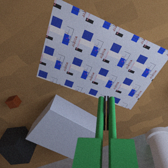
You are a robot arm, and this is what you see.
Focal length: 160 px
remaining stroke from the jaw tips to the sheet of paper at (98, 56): 0.25 m.
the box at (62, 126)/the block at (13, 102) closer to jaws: The box.
